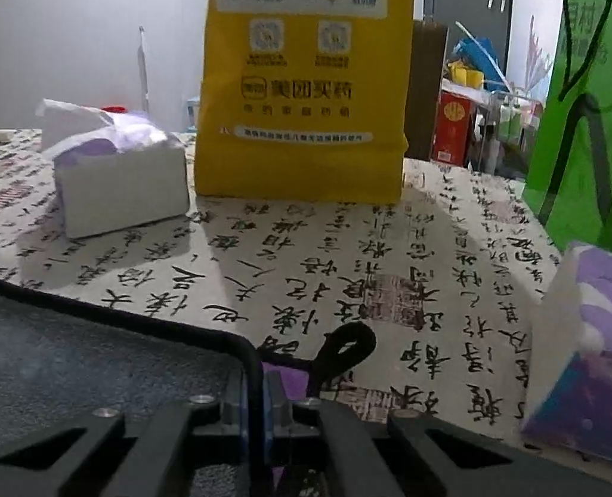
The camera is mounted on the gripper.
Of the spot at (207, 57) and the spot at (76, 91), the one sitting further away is the spot at (76, 91).
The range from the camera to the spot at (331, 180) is 1.2 feet.
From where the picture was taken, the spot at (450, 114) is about 5.5 feet away.
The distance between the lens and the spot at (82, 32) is 8.1 feet.
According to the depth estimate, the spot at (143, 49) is 8.1 feet from the camera.
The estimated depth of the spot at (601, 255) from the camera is 0.6 feet.
